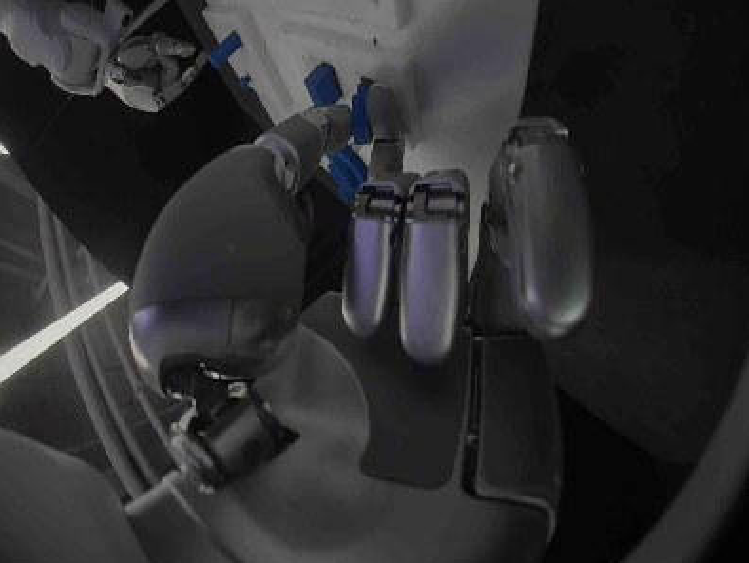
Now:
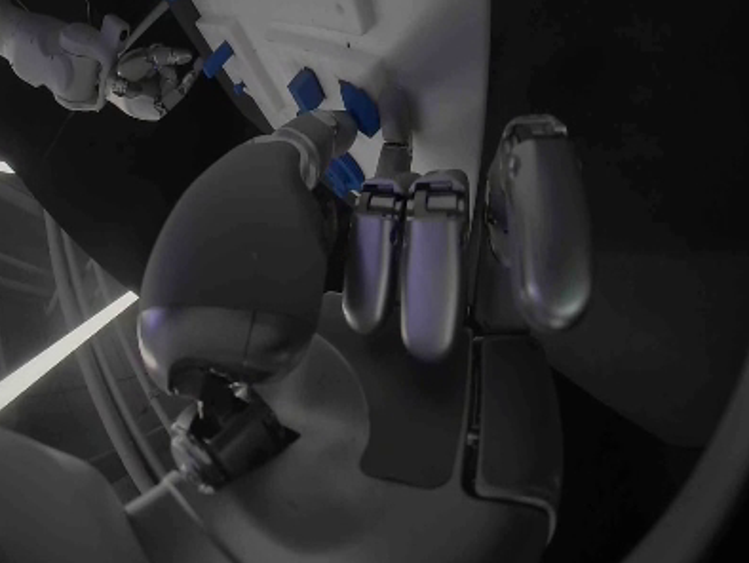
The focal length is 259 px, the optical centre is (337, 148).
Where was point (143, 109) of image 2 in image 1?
[141, 99]
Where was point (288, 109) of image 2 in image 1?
[296, 106]
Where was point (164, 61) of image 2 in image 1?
[166, 52]
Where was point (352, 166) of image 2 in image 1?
[360, 167]
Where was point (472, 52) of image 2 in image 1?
[513, 58]
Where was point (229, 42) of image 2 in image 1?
[238, 33]
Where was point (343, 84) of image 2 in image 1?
[363, 82]
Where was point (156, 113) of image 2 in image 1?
[155, 104]
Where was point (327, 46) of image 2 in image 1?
[352, 41]
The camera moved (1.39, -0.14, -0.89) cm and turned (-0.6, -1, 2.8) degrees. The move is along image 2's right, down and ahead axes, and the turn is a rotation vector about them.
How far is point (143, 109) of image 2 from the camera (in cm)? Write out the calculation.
Match in image 1: (141, 99)
Lens distortion: too large to triangulate
Estimated depth ≈ 37.1 cm
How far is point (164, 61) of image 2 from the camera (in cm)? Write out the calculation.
Match in image 1: (166, 52)
Lens distortion: too large to triangulate
Estimated depth ≈ 37.4 cm
